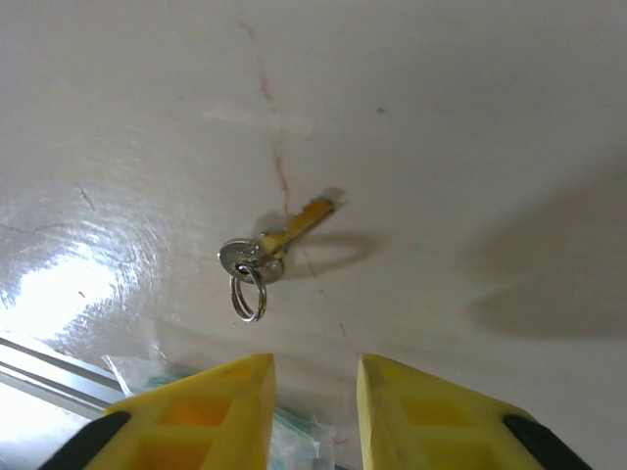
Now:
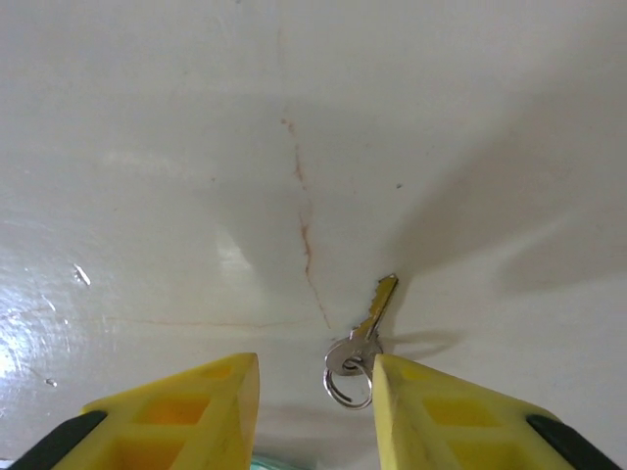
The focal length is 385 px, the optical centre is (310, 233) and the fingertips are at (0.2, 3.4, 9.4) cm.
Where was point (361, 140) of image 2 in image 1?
[331, 49]
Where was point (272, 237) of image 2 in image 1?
[247, 167]
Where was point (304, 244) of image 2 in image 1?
[280, 177]
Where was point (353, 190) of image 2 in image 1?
[327, 115]
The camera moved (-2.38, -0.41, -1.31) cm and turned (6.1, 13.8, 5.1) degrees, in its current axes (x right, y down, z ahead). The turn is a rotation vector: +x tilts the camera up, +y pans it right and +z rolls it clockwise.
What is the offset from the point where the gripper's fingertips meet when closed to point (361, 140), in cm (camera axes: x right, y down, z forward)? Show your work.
Same point in image 1: (331, 49)
Lens distortion: small
With the camera's turn undone = (331, 49) rotated by (-6.1, -13.8, -5.1) degrees = (224, 97)
Shift in x = 224 - 361 = -137 px
Pixels from centre = 224 - 310 = -86 px
Depth = (focal length * move right - pixels from centre * move ahead) / shift = (385 * (-2.38) - (-86) * (-1.31)) / (-137) = (-916.3 - 112.66) / (-137) = -1028.96 / (-137) = 7.5 cm
Right of the camera = (x - centre x) * depth / focal length = (361 - 310) * 7.5 / 385 = 1.0 cm
Down from the camera = (y - centre y) * depth / focal length = (140 - 233) * 7.5 / 385 = -1.8 cm
Offset = (right, down, depth) - fingertips = (1.0, -1.8, 7.5) - (0.2, 3.4, 9.4) = (0.8, -5.2, -1.9) cm
Between the fingers? no
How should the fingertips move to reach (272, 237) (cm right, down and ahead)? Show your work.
Same point in image 1: (247, 167)
Lens distortion: small
With the camera's turn undone = (247, 167) rotated by (-6.1, -13.8, -5.1) degrees = (143, 216)
Shift in x = 143 - 272 = -129 px
Pixels from centre = 143 - 310 = -167 px
Depth = (focal length * move right - pixels from centre * move ahead) / shift = (385 * (-2.38) - (-167) * (-1.31)) / (-129) = (-916.3 - 218.77) / (-129) = -1135.07 / (-129) = 8.8 cm
Right of the camera = (x - centre x) * depth / focal length = (272 - 310) * 8.8 / 385 = -0.9 cm
Down from the camera = (y - centre y) * depth / focal length = (237 - 233) * 8.8 / 385 = 0.1 cm
Offset = (right, down, depth) - fingertips = (-0.9, 0.1, 8.8) - (0.2, 3.4, 9.4) = (-1.1, -3.3, -0.6) cm
Between the fingers? no
